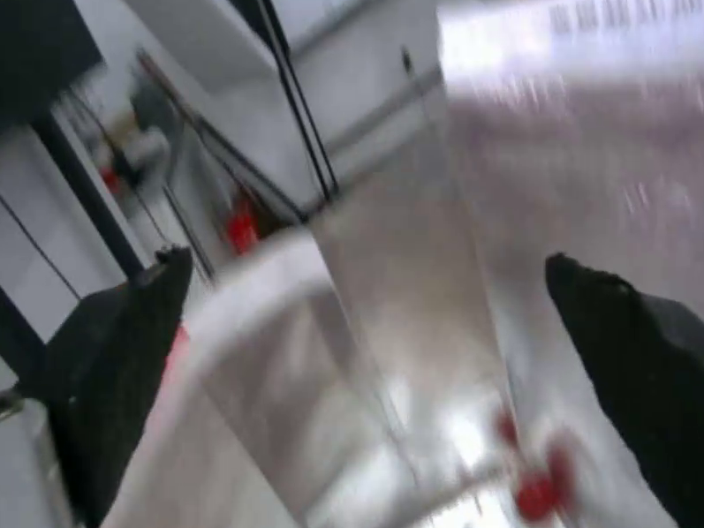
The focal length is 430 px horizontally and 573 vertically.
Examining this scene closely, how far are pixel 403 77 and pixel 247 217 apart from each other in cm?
123.5

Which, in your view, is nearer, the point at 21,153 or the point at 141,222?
the point at 21,153

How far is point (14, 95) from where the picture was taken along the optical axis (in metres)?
0.691

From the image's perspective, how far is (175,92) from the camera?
2.261m

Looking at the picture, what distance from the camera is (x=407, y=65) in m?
2.838

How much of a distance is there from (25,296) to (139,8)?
0.905m

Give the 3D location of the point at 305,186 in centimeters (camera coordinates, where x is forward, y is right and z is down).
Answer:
(290.2, -31.8, -39.3)

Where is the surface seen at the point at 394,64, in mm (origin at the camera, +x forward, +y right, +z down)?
(2813, 274, -974)

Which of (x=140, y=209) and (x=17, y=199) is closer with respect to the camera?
(x=17, y=199)

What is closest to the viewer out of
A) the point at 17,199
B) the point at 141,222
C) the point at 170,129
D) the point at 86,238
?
the point at 17,199

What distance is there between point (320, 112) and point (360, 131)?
11.68 inches

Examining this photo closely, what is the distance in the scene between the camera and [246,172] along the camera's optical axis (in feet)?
8.450

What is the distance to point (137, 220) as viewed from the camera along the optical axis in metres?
1.576

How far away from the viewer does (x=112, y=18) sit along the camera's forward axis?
2151mm

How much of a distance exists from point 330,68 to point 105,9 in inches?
49.78

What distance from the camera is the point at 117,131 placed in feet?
6.841

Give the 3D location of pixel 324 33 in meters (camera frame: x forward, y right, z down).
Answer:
(2.611, -0.168, -1.057)

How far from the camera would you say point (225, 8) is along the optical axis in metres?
1.307

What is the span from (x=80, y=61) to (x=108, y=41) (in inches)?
55.92

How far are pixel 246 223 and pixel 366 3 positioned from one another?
1246 mm

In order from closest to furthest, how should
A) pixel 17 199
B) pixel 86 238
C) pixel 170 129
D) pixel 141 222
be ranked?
1. pixel 17 199
2. pixel 86 238
3. pixel 141 222
4. pixel 170 129

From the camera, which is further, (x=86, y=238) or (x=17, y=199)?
(x=86, y=238)

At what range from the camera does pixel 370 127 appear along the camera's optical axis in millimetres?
2894
